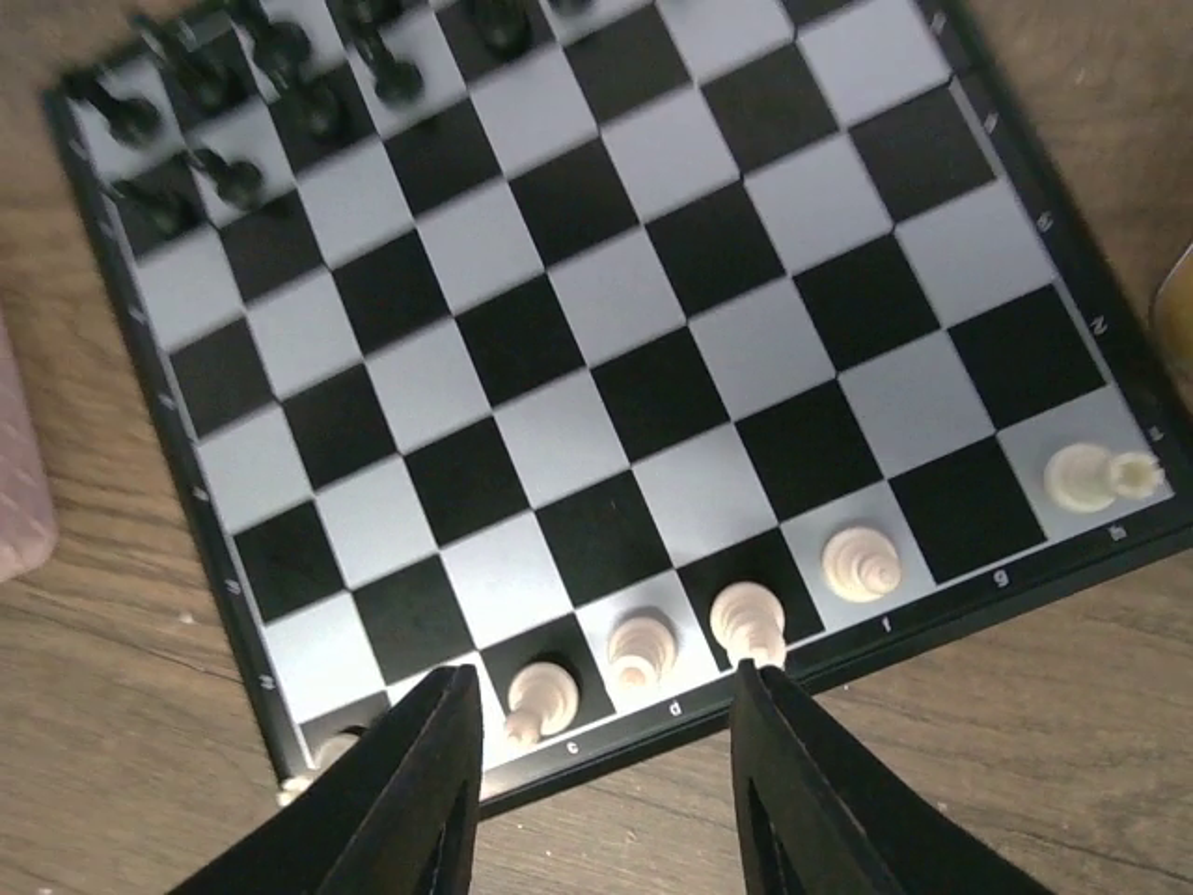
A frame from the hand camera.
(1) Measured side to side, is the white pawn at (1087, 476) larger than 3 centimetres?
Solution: no
